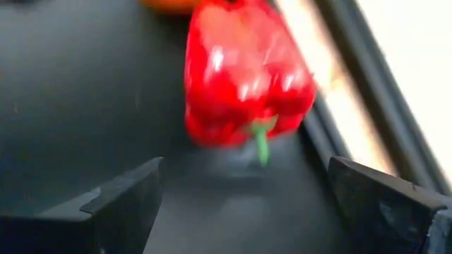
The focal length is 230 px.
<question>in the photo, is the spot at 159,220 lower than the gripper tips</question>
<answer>Yes</answer>
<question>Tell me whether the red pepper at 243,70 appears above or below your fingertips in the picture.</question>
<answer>Above</answer>
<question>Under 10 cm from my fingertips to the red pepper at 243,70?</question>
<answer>Yes</answer>
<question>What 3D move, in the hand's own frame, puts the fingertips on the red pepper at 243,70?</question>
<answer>0.5 cm to the left, 4.3 cm up, 1.0 cm forward</answer>
